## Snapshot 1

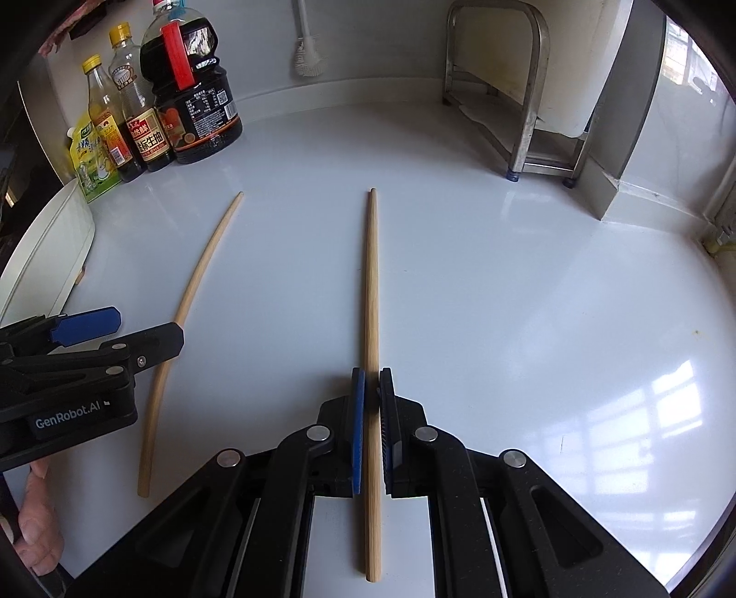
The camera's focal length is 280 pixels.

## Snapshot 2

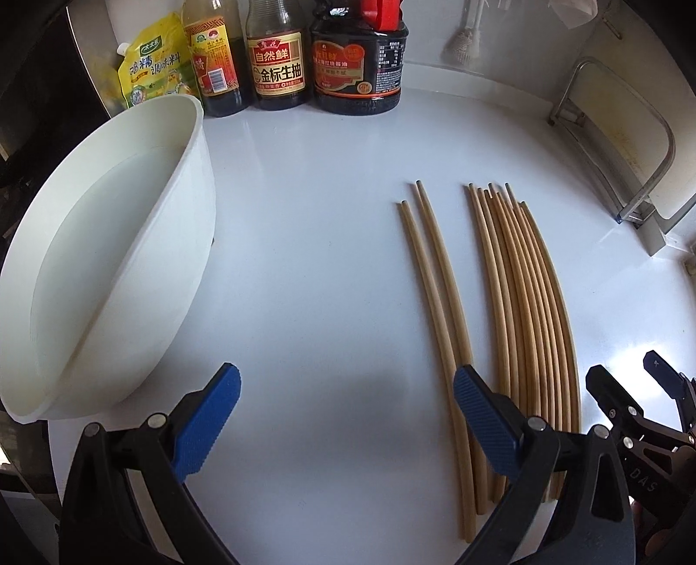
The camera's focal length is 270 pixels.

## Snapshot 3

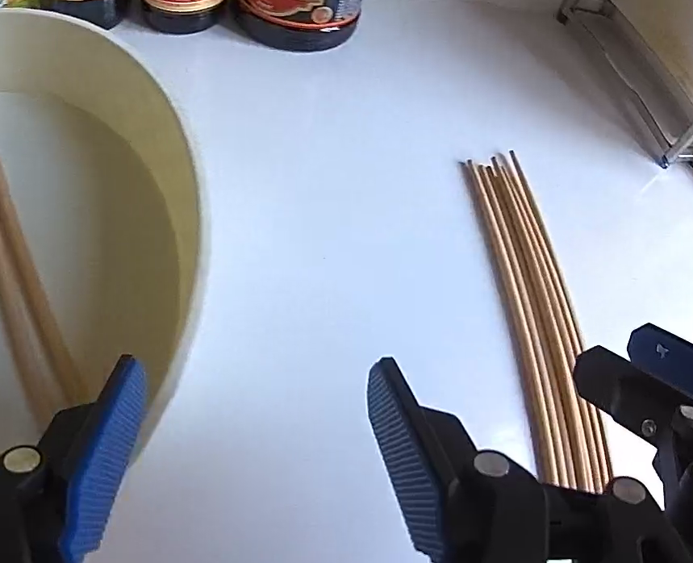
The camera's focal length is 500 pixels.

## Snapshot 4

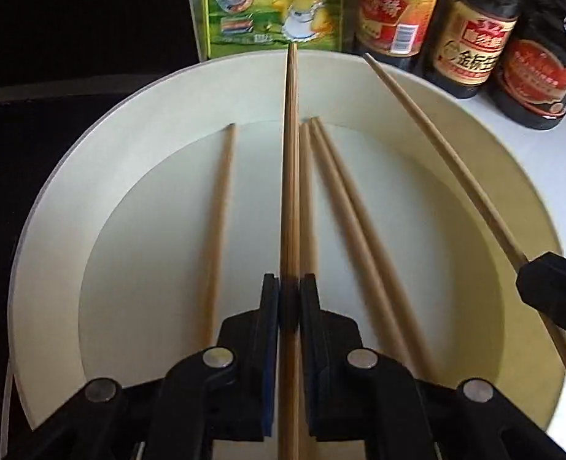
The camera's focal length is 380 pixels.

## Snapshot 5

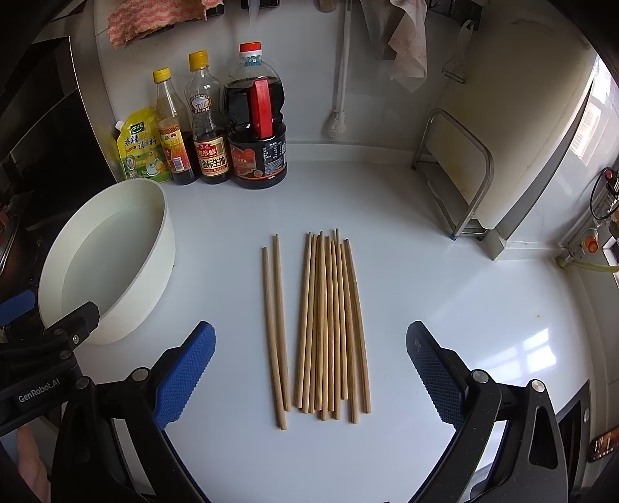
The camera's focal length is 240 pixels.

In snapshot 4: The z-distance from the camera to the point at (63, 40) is 262 millimetres.
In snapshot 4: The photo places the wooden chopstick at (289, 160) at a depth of 153 millimetres.
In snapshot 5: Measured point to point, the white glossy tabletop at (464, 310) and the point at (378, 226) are 191 millimetres apart.
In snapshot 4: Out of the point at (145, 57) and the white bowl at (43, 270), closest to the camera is the white bowl at (43, 270).
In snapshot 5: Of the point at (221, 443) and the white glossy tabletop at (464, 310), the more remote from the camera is the white glossy tabletop at (464, 310).
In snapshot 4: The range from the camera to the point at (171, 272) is 215 millimetres.
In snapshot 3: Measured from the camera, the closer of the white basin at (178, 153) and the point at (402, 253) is the white basin at (178, 153).
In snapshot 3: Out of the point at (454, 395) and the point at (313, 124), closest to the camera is the point at (454, 395).
